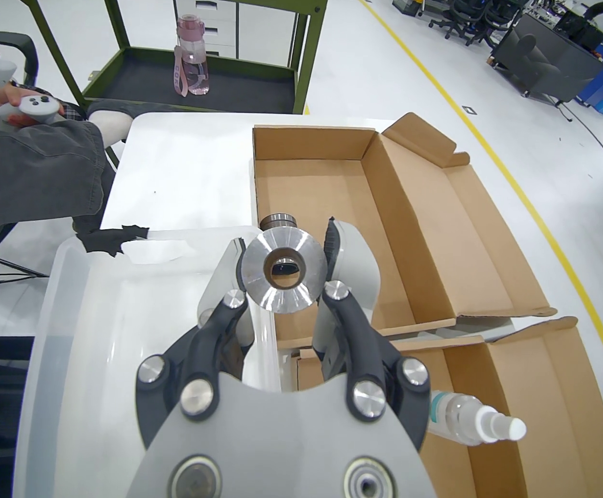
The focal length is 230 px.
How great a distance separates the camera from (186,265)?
11.10 inches

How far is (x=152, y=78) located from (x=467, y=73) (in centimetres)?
303.1

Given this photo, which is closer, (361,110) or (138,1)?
(361,110)

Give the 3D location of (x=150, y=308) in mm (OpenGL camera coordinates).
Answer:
(-188, -74, -276)

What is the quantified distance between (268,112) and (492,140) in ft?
6.322

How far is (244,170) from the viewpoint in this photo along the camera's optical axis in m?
0.391

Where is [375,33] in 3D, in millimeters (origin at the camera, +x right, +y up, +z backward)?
(843, 2430, -2372)

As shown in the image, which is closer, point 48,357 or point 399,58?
point 48,357

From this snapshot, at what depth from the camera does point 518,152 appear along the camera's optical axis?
170.0cm

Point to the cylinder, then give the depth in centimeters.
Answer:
(277,220), 29.4 centimeters

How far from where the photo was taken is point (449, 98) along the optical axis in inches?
74.83

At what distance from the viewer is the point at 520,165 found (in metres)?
1.621

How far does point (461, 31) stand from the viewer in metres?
2.787

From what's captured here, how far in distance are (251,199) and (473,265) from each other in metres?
0.357

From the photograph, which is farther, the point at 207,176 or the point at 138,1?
the point at 138,1

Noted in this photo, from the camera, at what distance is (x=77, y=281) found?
0.214m

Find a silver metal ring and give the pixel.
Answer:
[285, 275]

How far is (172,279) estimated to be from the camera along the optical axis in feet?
0.965

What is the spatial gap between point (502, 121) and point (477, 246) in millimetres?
2373
